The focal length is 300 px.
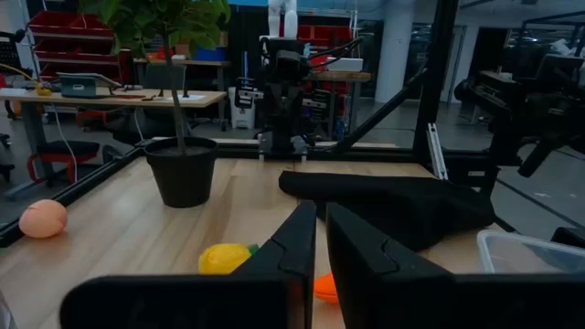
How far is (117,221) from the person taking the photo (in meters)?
0.44

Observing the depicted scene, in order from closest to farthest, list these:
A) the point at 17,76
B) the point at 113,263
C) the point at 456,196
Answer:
the point at 113,263
the point at 456,196
the point at 17,76

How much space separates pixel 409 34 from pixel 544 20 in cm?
192.8

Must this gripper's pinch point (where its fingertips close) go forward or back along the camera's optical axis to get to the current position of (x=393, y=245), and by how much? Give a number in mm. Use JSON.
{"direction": "back", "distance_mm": 37}

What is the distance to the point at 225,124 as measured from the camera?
4.48 m

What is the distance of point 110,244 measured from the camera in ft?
1.26

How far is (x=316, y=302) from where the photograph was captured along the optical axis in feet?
1.02

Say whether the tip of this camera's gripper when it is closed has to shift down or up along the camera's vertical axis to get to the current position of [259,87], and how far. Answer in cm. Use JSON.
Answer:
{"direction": "up", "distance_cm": 17.3}

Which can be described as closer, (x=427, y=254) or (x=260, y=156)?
(x=427, y=254)

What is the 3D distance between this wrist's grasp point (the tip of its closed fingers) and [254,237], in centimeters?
33.0

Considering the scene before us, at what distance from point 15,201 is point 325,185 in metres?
2.88

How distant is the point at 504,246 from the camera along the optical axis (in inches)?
11.31

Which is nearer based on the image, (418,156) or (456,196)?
(456,196)

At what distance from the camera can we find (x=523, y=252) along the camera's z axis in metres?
0.28

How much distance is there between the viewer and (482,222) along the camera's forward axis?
0.46m

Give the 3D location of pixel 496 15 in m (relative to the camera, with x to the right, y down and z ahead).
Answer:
(3.110, -2.342, 4.501)

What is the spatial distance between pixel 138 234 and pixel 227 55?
4.55 meters

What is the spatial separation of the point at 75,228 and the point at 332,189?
39.1 centimetres

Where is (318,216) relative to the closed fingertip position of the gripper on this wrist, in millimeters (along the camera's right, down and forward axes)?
(29, 61, 380)

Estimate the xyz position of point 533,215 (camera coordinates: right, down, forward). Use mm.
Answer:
(1910, 383, 2341)

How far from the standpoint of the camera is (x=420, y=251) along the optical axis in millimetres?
407

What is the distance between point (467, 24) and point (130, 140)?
5.11m

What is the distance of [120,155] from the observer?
2.242 ft

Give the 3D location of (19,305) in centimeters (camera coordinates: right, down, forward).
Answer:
(-26.8, 13.5, 28.6)

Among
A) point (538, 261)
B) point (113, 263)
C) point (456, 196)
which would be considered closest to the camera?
point (538, 261)

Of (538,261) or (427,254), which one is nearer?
(538,261)

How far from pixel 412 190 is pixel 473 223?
109mm
